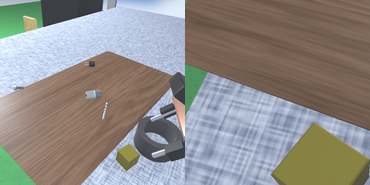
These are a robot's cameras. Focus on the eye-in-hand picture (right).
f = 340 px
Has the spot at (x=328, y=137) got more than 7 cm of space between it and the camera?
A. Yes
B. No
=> A
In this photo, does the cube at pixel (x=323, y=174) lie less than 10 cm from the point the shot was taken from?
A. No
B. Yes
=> A
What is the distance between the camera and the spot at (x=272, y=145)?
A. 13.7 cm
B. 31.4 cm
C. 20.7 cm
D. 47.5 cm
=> C
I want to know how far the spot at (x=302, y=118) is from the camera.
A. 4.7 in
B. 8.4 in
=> B
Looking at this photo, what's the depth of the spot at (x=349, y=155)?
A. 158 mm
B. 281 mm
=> A
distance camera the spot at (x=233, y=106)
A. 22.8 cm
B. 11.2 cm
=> A
